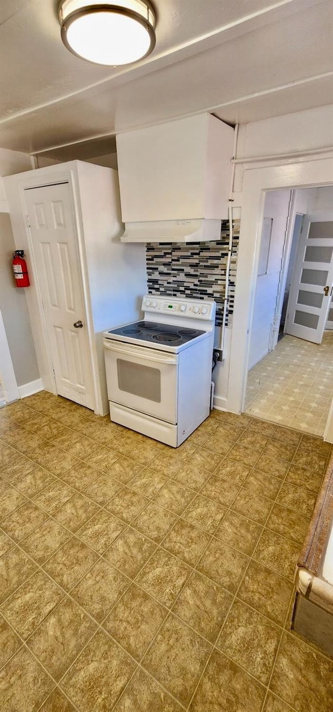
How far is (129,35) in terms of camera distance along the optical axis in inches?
39.8

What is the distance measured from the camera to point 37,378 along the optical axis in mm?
3168

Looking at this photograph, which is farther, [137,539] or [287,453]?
[287,453]

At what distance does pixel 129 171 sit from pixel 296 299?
3548mm

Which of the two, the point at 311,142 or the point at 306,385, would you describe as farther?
the point at 306,385

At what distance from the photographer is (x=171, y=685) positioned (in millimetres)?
1078

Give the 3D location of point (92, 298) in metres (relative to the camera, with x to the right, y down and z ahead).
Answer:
(-0.57, -0.45, 2.36)

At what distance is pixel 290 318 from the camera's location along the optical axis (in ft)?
16.2

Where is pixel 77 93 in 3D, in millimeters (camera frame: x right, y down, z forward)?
(-455, -1338, 1542)

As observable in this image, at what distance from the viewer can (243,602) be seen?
133cm

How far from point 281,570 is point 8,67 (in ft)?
8.54

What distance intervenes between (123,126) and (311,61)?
1.21 m

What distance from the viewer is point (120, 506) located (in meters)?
1.80

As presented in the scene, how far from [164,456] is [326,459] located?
1.16m

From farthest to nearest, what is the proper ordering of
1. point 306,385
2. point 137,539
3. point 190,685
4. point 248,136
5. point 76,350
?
point 306,385, point 76,350, point 248,136, point 137,539, point 190,685

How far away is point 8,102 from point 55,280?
1179 millimetres

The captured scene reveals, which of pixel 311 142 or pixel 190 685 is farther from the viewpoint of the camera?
pixel 311 142

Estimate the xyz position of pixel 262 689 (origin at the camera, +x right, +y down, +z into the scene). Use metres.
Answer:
(0.34, 1.18, 1.07)

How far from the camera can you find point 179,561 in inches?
58.9

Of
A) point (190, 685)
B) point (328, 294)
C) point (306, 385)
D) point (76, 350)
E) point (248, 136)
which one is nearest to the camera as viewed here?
point (190, 685)

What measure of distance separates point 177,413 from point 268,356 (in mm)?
2386

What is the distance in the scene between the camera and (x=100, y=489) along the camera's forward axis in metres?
1.93

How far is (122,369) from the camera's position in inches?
92.5
